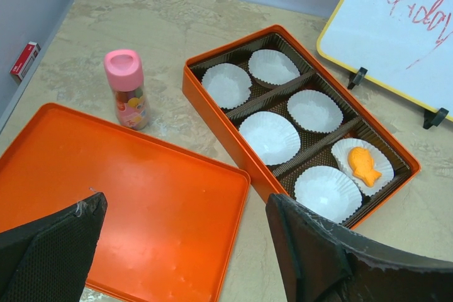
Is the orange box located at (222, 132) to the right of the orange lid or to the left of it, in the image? right
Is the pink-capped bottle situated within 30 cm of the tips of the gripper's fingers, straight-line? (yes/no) Yes
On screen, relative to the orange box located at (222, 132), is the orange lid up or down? down
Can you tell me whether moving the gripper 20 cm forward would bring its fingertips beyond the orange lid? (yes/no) Yes
